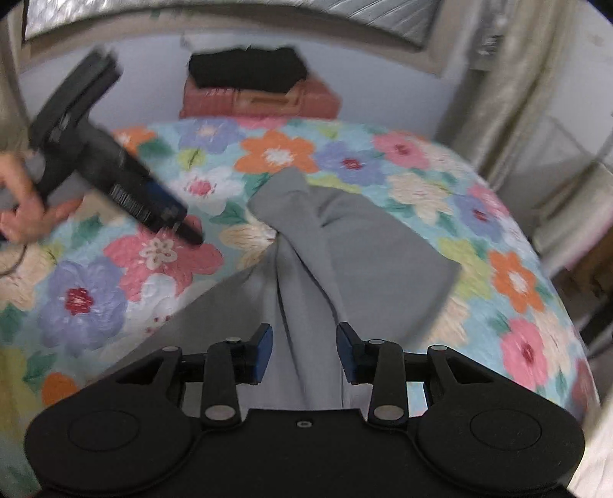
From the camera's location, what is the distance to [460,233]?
1.740 feet

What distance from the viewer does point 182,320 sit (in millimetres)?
322

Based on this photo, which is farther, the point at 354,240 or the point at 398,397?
the point at 354,240

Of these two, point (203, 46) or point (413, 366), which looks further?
point (203, 46)

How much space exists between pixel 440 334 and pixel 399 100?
1055 millimetres

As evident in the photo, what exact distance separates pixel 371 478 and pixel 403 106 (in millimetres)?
1328

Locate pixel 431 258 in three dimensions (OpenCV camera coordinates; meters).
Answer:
(0.226, -0.017, 0.473)

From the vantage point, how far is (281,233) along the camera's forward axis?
42.4cm

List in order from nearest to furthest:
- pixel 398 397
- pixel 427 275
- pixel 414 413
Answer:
1. pixel 398 397
2. pixel 414 413
3. pixel 427 275

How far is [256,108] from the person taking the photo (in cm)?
62.5

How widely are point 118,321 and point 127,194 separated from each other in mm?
206

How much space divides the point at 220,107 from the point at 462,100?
109.9cm

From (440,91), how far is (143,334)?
1.380 m

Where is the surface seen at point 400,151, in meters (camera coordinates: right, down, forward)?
(0.252, -0.303, 0.671)

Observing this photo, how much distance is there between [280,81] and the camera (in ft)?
2.024

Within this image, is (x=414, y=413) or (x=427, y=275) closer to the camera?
(x=414, y=413)

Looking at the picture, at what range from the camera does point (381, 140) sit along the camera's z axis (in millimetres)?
681

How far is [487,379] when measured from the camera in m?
0.068

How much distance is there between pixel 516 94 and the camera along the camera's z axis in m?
0.709

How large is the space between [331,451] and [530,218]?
1366 millimetres

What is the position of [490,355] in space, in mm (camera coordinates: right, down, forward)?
(301, 140, 375)

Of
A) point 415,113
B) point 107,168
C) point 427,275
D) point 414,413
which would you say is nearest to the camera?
point 107,168

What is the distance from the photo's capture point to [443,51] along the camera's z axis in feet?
2.684
